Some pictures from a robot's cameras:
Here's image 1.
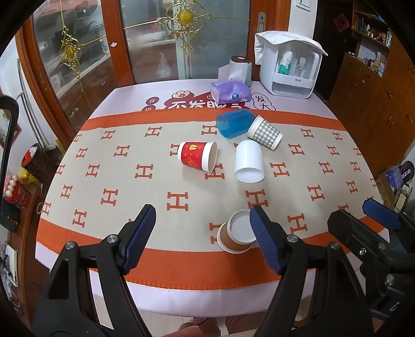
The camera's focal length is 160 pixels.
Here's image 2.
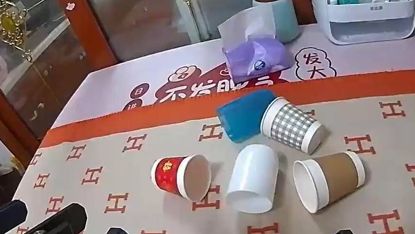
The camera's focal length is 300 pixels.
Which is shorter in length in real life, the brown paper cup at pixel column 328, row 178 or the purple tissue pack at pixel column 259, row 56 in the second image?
The brown paper cup.
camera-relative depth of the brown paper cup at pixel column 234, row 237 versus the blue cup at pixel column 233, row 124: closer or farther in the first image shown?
Closer.
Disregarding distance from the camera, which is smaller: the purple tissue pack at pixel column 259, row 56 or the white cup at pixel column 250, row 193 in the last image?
The white cup.
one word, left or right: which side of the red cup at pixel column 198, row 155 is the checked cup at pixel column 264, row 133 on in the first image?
Right.
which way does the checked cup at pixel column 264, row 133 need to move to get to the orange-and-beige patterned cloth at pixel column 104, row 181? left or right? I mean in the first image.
Left.
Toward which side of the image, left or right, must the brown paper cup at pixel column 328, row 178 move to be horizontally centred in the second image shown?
Left.
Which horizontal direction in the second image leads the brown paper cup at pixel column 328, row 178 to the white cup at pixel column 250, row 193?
Left.
